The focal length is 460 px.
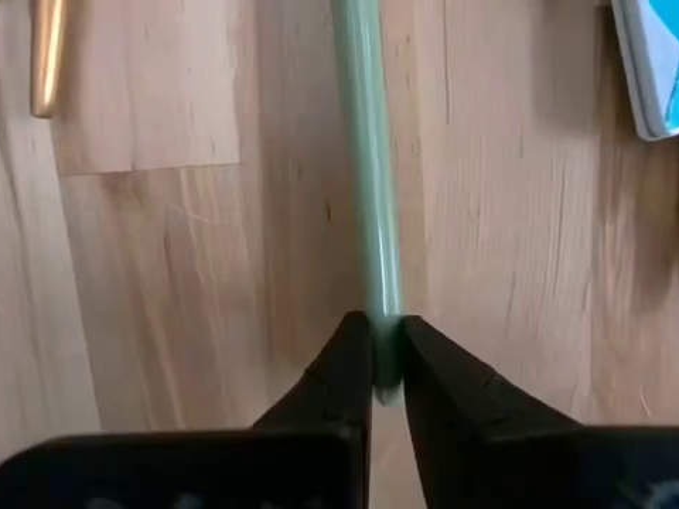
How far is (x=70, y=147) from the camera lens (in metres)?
0.095

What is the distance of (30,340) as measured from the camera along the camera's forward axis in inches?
4.06

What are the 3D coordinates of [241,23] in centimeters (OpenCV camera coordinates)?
(-1.9, -4.5, 9.0)

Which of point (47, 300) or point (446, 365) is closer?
point (446, 365)

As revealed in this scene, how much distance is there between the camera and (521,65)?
9.3 centimetres

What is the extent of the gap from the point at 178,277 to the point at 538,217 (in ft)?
0.264

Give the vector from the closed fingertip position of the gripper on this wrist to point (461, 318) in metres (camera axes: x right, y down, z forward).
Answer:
(0.015, -0.004, -0.004)

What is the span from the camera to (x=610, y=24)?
0.093m

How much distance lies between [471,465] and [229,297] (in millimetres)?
62

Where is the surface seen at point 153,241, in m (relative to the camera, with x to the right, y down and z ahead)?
(-0.040, -0.003, 0.099)

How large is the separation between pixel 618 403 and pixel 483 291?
1.84 inches

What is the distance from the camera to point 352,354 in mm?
81

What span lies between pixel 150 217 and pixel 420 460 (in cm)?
7.3

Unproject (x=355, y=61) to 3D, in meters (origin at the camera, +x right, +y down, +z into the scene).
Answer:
(0.003, -0.036, 0.085)

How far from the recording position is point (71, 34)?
0.090 m

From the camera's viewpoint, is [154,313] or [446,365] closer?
[446,365]

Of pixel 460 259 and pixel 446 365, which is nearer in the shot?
pixel 446 365

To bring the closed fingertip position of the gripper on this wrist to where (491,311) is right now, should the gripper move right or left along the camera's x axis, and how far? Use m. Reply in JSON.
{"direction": "right", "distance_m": 0.022}

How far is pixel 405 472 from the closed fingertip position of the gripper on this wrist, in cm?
3.7

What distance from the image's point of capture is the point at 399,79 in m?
0.091

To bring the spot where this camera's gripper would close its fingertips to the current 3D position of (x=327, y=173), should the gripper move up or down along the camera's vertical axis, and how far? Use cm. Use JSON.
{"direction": "up", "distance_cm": 3.5}

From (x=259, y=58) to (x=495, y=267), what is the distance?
2.63 inches

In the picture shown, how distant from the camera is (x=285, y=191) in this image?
0.311 ft

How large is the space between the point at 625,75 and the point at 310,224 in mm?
74

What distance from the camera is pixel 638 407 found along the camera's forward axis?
0.364 feet
